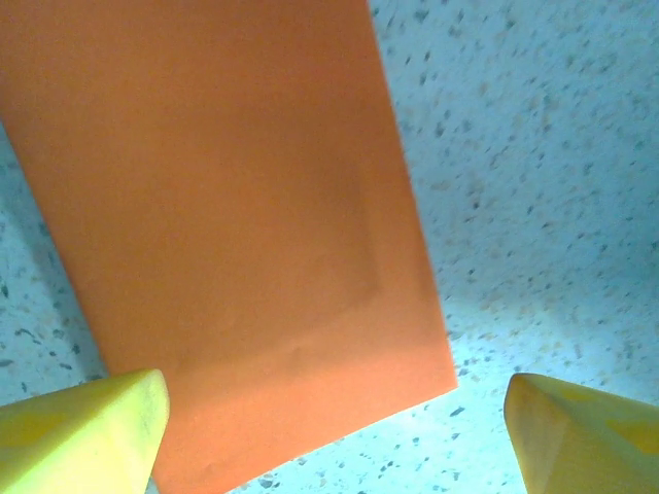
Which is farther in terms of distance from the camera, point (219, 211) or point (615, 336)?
point (615, 336)

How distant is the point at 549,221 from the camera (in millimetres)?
142

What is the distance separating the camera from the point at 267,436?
12.3 cm

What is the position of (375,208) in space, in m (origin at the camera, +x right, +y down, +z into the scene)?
(0.014, -0.012, 0.123)

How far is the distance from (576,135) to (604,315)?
0.07 metres

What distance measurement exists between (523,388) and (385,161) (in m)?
0.07

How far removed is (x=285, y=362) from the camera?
121mm

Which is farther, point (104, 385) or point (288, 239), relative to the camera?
point (288, 239)

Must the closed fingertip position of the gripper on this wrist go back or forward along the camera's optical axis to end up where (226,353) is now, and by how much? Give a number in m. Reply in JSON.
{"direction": "forward", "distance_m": 0.023}

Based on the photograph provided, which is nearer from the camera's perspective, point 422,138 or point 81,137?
point 81,137

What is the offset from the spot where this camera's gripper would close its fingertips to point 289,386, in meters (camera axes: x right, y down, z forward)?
(-0.013, 0.009, 0.030)

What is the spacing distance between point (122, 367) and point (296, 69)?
0.314 ft

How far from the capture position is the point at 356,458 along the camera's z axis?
13.2cm

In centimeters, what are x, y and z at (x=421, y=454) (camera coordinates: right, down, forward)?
(3.2, 7.2, 13.9)

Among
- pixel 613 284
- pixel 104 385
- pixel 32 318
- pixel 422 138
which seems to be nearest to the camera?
pixel 104 385

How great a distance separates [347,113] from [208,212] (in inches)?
1.93

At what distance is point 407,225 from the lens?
0.416 feet

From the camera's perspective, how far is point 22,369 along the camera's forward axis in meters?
0.10

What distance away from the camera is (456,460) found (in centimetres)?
14.3

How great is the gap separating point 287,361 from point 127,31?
0.326ft

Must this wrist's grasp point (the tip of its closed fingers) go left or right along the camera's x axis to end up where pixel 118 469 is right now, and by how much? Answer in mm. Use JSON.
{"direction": "left", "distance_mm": 41}

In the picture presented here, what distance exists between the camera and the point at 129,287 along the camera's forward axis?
0.351 ft

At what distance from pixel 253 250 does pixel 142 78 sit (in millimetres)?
53

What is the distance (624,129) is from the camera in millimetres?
146

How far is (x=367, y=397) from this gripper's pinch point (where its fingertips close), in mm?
42

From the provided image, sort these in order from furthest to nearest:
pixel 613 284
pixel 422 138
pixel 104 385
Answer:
1. pixel 613 284
2. pixel 422 138
3. pixel 104 385

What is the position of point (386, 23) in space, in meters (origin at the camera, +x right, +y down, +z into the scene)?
(0.017, -0.066, 0.117)
